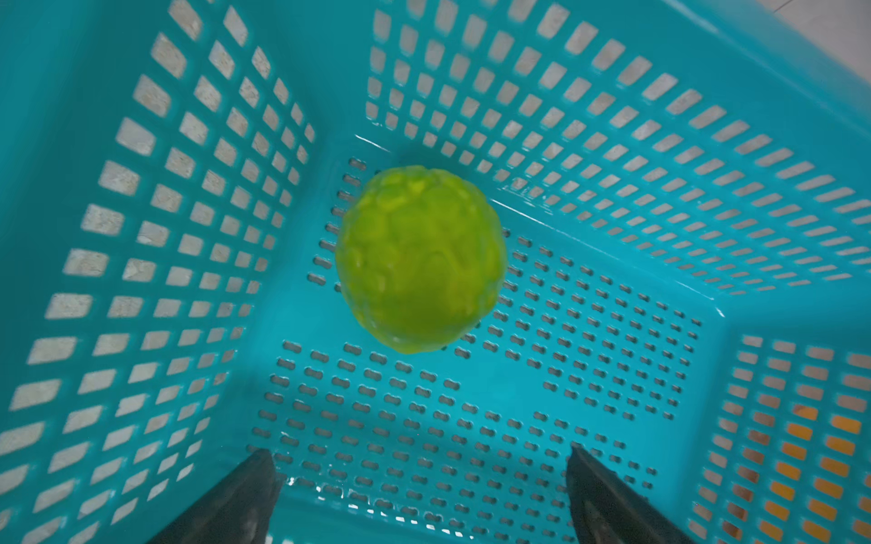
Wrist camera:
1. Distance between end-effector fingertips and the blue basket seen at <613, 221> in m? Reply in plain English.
roughly 0.15 m
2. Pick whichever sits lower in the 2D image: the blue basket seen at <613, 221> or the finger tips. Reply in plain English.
In the 2D image, the finger tips appear lower than the blue basket seen at <613, 221>.
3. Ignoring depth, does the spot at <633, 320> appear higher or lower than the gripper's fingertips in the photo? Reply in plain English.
In the photo, the spot at <633, 320> appears higher than the gripper's fingertips.
